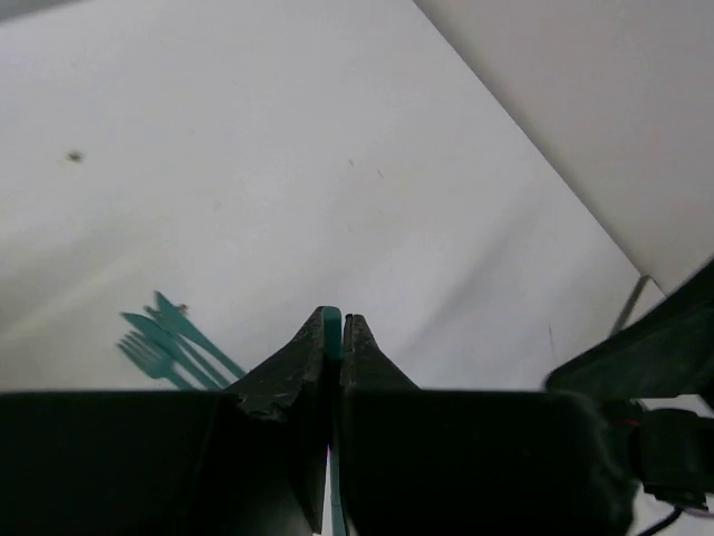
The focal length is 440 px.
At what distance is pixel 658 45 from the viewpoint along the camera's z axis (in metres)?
0.50

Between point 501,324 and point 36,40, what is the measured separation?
57.2 centimetres

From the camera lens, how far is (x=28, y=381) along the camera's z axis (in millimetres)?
333

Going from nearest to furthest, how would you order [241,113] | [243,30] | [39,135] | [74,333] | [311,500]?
1. [311,500]
2. [74,333]
3. [39,135]
4. [241,113]
5. [243,30]

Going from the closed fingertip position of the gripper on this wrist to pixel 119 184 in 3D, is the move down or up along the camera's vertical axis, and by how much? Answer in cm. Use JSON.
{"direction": "up", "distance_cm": 9.8}

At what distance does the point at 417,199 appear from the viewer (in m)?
0.54

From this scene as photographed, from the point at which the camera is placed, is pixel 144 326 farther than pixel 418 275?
No

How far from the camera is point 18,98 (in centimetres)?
39.2

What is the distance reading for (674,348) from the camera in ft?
0.58

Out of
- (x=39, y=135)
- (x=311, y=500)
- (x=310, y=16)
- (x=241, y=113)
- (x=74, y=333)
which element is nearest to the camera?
(x=311, y=500)

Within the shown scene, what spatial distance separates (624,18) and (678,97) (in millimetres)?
114

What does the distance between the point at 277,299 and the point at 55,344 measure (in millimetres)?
186

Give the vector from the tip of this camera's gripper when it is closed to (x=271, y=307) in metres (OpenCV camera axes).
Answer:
(-0.077, 0.018, 0.277)

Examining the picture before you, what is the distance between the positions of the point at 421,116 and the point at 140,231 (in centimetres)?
37.9

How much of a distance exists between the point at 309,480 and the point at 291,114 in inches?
18.98

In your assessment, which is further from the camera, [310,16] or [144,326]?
[310,16]

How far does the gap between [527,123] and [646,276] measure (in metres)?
0.30

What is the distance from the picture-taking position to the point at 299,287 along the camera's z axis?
0.44 m

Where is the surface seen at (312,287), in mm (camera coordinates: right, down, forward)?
(-45, 16, 450)

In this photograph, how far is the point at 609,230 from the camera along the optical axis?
2.200 ft

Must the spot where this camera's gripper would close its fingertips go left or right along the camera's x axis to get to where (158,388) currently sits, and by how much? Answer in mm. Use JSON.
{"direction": "left", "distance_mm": 160}

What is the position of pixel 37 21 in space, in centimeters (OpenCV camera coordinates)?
(-30.9, -24.2, 42.0)

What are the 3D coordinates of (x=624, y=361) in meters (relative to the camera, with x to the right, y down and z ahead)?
(0.110, 0.037, 0.178)

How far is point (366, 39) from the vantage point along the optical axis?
58.7cm

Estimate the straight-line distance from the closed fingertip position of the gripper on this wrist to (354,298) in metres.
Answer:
0.32

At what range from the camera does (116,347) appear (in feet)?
1.19

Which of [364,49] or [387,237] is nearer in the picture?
[387,237]
